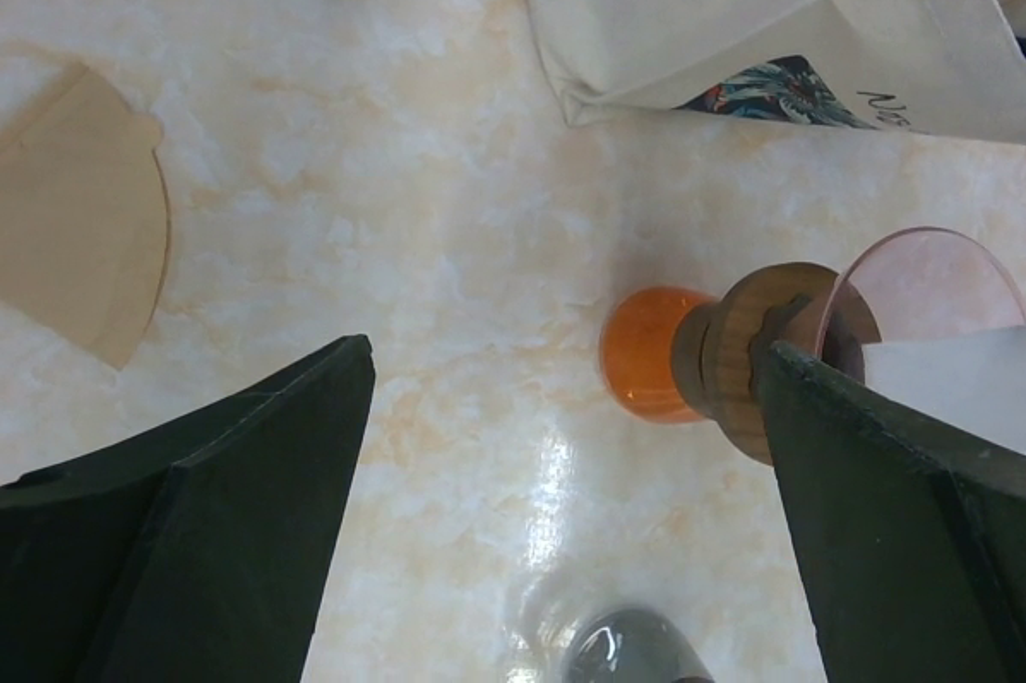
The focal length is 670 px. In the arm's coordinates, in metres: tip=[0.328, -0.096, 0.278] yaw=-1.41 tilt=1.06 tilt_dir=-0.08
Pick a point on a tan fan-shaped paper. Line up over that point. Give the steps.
Tan fan-shaped paper: pixel (81, 185)
Spot straight below the gripper: (395, 364)
Error right in the image ≈ -0.162 m
Error up in the image ≈ 0.091 m
Image right, in the arm's axes = (cos(yaw), sin(yaw)) = (cos(-1.41), sin(-1.41)) = (0.160, -0.987)
Image up, in the arm's axes = (-sin(yaw), cos(yaw)) = (0.987, 0.160)
Move = error right · image right + error up · image up = -0.162 · (0.160, -0.987) + 0.091 · (0.987, 0.160) = (0.064, 0.174) m
Target = tip + move = (0.328, -0.096) + (0.064, 0.174) = (0.392, 0.078) m
Length of the move = √(0.064² + 0.174²) = 0.185 m
Lined up to begin with (within 0.02 m)? 0.185 ≥ 0.02, so no
